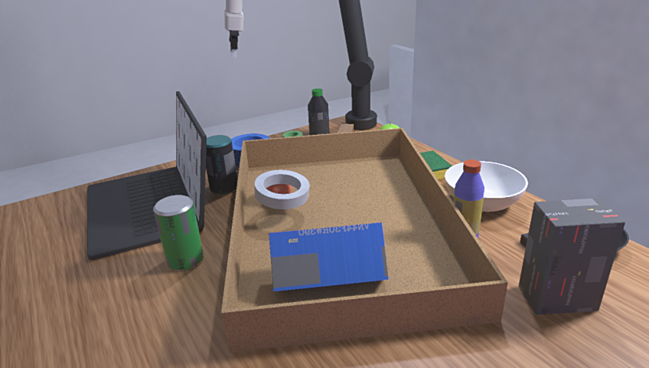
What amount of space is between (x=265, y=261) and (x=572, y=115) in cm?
83.2

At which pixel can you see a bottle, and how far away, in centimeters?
(318, 113), 130.4 centimeters

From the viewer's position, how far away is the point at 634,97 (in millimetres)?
1024

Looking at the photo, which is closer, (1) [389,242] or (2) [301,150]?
(1) [389,242]

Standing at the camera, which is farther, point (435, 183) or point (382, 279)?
point (435, 183)

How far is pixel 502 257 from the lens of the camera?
0.838 meters

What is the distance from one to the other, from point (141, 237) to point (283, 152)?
408mm

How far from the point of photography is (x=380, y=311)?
2.199 feet

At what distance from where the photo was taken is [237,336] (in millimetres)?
665

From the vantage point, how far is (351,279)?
75.7cm

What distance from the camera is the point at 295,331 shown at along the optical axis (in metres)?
0.671

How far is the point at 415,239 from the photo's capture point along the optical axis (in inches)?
35.19

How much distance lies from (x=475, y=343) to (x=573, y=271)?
6.82 inches

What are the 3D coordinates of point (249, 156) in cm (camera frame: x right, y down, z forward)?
(-18.6, -6.8, 118.4)

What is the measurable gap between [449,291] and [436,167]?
0.475 metres

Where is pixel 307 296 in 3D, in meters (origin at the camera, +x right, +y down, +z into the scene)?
(-0.028, 0.181, 0.769)

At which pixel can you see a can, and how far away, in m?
[220,165], 1.052 m

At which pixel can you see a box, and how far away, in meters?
(569, 255), 0.663 meters

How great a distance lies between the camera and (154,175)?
1159mm

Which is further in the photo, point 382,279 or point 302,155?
point 302,155
